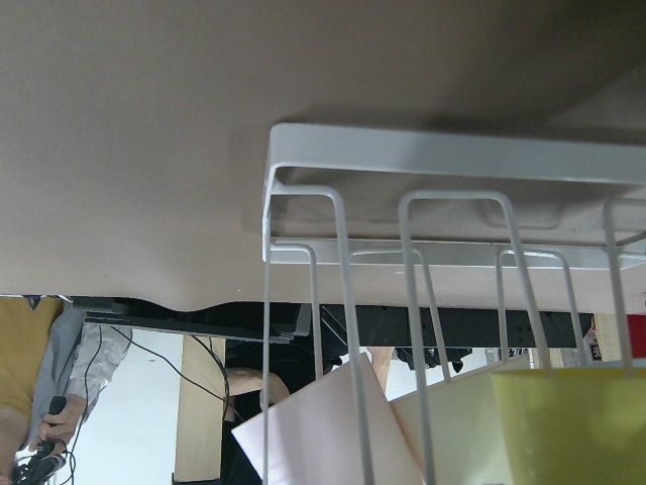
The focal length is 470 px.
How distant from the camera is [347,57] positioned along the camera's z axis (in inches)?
4.60

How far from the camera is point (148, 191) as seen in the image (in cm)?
20.1

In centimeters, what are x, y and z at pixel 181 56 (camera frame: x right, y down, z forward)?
(-3.5, -4.7, 11.6)

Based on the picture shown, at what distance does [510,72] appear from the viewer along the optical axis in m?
0.12

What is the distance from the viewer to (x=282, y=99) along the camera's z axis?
135 mm

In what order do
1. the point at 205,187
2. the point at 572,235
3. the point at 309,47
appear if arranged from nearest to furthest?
the point at 309,47 → the point at 205,187 → the point at 572,235

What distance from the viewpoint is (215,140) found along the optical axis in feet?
0.52

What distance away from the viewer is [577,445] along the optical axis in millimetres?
128

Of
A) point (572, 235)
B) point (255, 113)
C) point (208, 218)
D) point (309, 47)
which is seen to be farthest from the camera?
point (572, 235)

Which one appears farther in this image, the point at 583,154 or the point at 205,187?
the point at 205,187

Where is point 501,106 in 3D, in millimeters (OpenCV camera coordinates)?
(53, -41, 139)

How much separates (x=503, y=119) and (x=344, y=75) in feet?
0.18

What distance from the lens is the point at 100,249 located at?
0.954 feet

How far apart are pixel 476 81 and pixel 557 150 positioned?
51 millimetres

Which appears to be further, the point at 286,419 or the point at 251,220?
the point at 251,220

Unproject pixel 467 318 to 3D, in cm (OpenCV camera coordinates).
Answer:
(18.3, 9.3, 59.6)

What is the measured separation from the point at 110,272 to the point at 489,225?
10.75 inches

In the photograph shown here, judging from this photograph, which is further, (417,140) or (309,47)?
(417,140)

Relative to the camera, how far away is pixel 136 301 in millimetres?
496

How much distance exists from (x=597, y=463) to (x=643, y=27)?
0.11m

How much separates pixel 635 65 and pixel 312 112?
87mm

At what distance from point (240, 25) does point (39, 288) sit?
0.40 m

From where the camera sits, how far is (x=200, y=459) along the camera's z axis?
1004 mm
